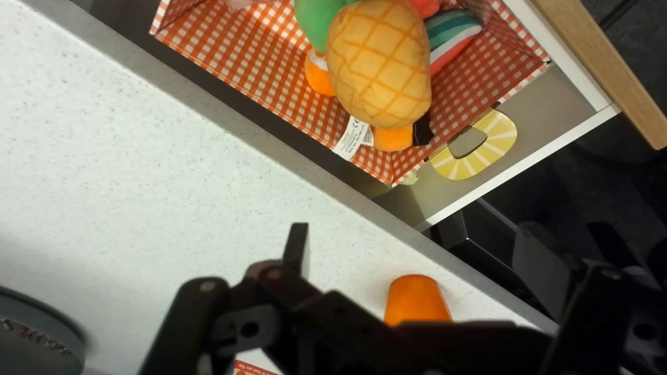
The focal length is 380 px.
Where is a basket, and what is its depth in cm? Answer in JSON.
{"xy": [246, 45], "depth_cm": 33.2}
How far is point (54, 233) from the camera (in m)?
0.365
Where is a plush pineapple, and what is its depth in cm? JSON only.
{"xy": [378, 51], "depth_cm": 25.8}
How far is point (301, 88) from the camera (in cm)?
35.7
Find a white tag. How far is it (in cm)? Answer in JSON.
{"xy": [357, 130], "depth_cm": 34.4}
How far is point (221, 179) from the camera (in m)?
0.306
